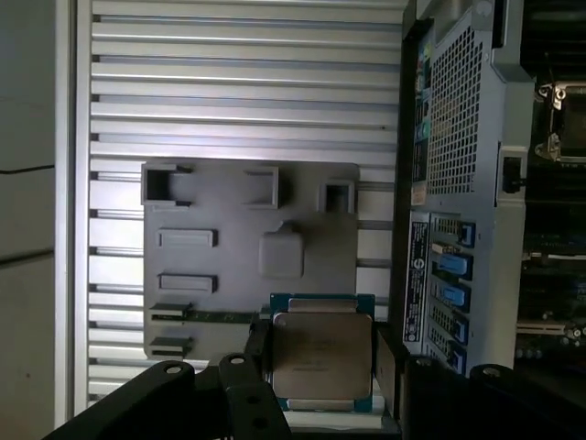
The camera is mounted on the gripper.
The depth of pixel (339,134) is 0.366 m.
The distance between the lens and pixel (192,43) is 0.365 m.
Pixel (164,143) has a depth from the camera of 0.371 m.
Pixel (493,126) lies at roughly 0.202 m from the camera.
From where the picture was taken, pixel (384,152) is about 0.366 m away.
